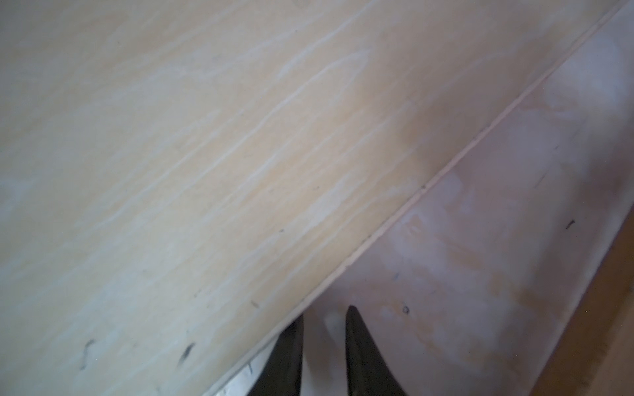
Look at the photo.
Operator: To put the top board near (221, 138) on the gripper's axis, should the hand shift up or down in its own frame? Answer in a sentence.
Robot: For pointing at the top board near (221, 138), the required vertical shift in the tool frame is up.
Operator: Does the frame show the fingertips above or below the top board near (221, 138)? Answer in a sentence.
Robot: The fingertips appear below the top board near (221, 138) in the frame.
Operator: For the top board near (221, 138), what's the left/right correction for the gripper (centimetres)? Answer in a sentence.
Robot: For the fingers to line up with the top board near (221, 138), the hand should shift 3.7 centimetres left.
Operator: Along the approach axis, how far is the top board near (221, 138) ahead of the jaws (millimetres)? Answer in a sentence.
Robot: Along the gripper's pointing direction, the top board near (221, 138) lies ahead of the fingertips by 20 millimetres.
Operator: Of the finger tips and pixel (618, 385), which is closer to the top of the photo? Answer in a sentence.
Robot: The finger tips are closer to the top edge than pixel (618, 385).
